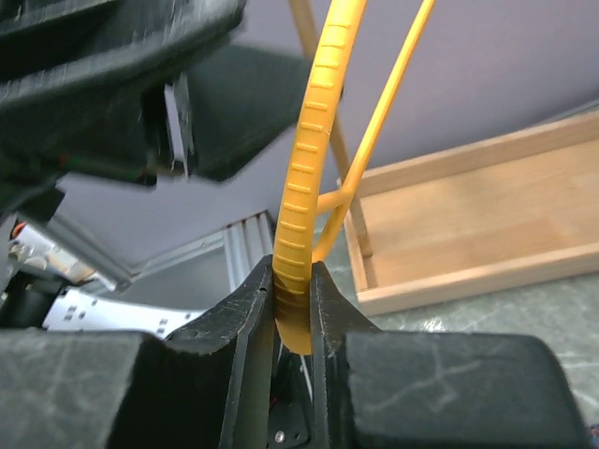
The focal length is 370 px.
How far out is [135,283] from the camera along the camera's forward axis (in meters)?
0.698

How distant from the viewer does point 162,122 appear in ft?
0.550

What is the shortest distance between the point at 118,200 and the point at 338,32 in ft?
1.913

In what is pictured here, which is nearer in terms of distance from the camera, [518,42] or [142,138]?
[142,138]

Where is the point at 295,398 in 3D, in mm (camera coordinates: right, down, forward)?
(-15, 230, 481)

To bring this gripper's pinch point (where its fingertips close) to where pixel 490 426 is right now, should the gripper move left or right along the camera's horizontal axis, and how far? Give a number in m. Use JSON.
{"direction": "right", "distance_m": 0.020}

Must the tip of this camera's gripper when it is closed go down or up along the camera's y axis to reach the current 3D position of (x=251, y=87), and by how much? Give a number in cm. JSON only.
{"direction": "up", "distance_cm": 7.2}

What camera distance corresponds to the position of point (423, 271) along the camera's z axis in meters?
0.542

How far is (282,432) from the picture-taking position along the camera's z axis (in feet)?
1.510

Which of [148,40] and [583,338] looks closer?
[148,40]

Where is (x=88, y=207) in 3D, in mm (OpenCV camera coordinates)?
(-351, -25, 589)

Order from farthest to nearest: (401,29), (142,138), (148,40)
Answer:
1. (401,29)
2. (142,138)
3. (148,40)

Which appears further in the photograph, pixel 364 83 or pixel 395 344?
pixel 364 83

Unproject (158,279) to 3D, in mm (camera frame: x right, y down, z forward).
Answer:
(-277, 106, 688)

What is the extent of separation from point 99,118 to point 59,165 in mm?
35

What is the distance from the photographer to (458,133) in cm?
67.2

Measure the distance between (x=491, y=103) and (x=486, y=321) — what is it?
38.5 cm

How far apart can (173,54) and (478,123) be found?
0.688 metres

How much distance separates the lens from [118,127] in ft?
0.454

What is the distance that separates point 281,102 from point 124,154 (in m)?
0.062

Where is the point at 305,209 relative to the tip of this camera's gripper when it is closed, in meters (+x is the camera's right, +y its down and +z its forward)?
(0.005, -0.023, -0.038)

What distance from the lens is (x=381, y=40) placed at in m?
0.512

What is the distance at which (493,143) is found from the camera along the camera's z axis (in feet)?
1.945

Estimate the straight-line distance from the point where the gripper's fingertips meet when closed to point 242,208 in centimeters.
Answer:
55.5

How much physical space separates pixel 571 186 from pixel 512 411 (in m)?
0.660

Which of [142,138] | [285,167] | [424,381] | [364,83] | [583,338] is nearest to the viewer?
[424,381]

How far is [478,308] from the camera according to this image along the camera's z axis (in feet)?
1.624
